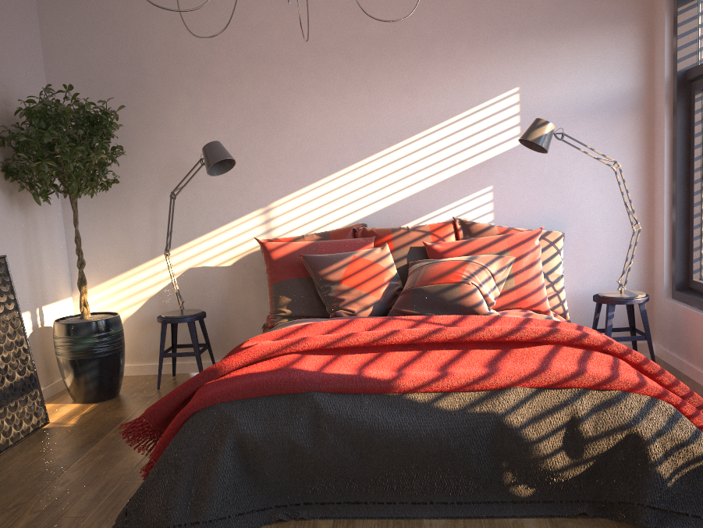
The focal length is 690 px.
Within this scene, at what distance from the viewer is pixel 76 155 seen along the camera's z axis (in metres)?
4.07

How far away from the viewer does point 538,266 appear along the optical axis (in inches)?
164

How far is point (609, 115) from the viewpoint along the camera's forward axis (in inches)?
185

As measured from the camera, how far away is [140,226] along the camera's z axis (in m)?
4.99

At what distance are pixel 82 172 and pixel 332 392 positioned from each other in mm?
2376

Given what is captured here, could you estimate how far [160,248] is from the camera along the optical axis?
5001mm

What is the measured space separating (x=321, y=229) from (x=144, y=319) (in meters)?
1.48

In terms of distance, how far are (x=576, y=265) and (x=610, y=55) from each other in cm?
140

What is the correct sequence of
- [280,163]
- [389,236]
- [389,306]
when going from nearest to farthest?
[389,306]
[389,236]
[280,163]

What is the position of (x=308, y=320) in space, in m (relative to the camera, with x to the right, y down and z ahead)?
(-0.24, 0.32, 3.92)

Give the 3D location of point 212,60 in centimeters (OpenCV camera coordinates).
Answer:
(-96, -140, 484)

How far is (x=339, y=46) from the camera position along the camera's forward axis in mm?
4765

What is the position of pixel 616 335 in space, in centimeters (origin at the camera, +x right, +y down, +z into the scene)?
(186, 50, 484)

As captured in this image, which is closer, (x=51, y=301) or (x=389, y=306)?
(x=389, y=306)

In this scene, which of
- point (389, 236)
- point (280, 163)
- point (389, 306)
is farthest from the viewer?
point (280, 163)

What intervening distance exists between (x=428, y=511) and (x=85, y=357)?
8.69 ft

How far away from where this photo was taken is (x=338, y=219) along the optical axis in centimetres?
489

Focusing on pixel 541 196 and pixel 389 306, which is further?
pixel 541 196

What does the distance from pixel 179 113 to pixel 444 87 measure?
1.84m

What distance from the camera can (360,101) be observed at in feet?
15.7

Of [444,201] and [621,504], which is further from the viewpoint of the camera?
[444,201]

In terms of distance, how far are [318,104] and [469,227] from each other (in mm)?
1341

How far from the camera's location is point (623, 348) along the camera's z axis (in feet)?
9.37
